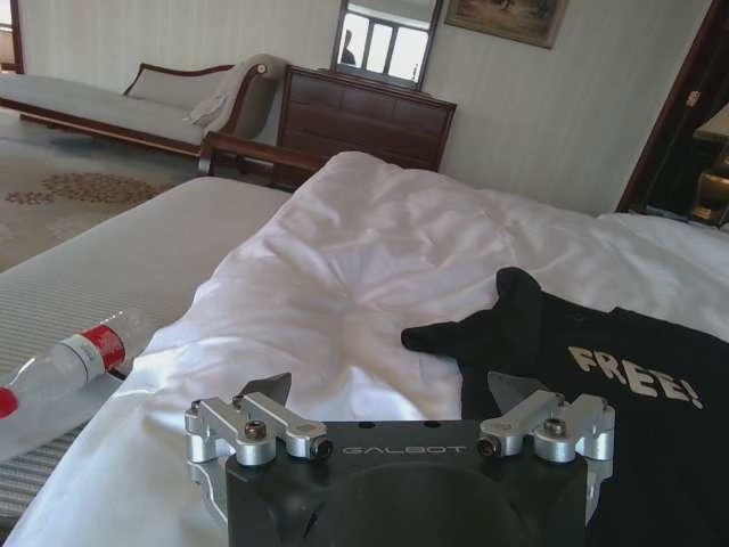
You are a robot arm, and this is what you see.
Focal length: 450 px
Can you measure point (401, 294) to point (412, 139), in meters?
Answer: The distance is about 2.596 meters.
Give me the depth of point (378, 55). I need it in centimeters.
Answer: That's 328.1 centimeters.
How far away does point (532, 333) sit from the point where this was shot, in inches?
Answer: The depth is 22.3 inches.
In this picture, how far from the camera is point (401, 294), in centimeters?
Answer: It's 67.5 centimeters away.
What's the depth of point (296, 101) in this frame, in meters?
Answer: The depth is 3.008 meters.
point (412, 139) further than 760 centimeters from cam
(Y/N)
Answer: N.
